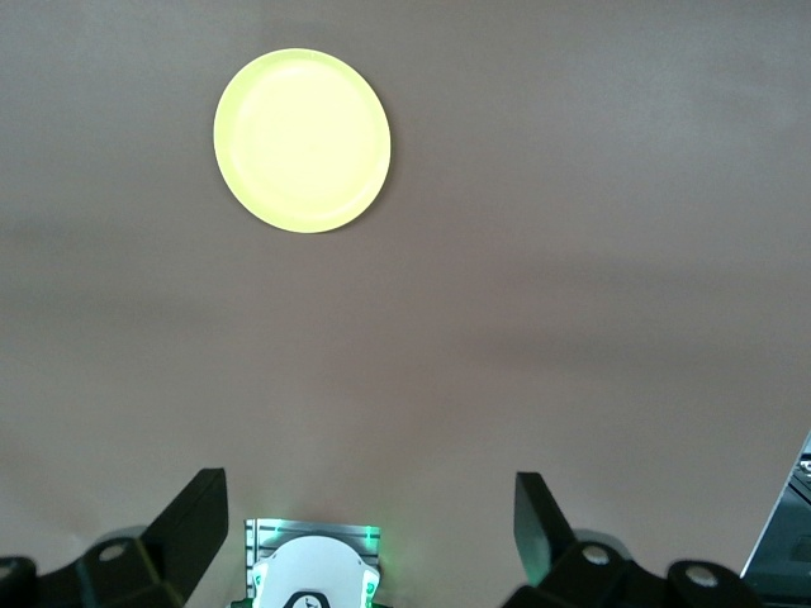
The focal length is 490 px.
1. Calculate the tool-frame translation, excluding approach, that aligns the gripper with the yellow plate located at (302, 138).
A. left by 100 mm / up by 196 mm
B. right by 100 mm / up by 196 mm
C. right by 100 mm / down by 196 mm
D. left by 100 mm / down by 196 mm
A. left by 100 mm / up by 196 mm
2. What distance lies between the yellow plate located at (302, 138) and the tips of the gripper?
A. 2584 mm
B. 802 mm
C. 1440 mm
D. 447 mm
D. 447 mm
